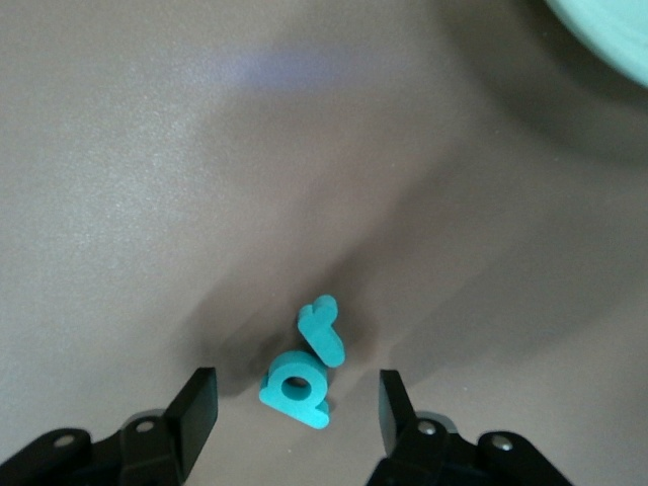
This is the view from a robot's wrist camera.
### From where this photo was taken, how far away is the point at 561,178?
About 6 inches from the camera.

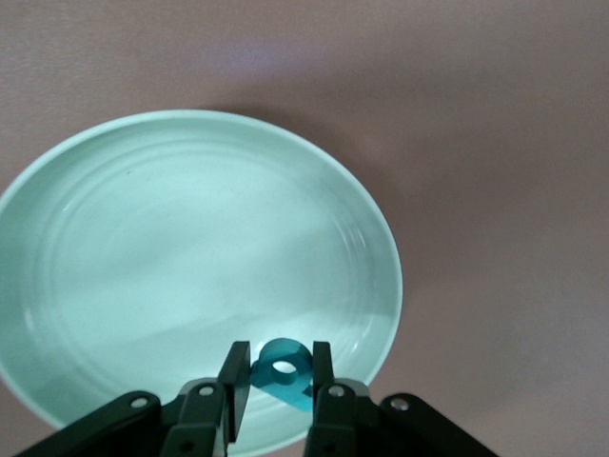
### From where this photo was taken, how far away is the point at 186,143?
About 6 inches from the camera.

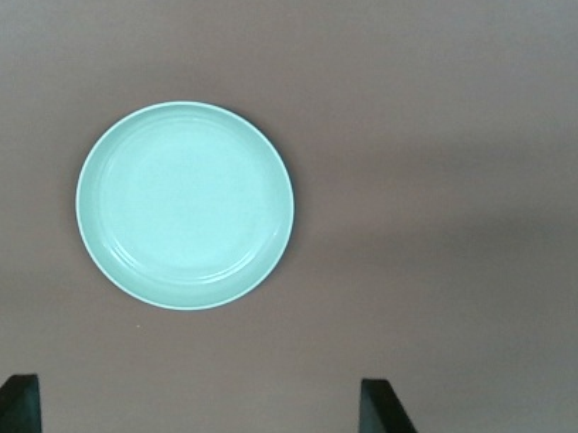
### From where this photo was taken, how far away is the point at 13,408?
About 5 inches from the camera.

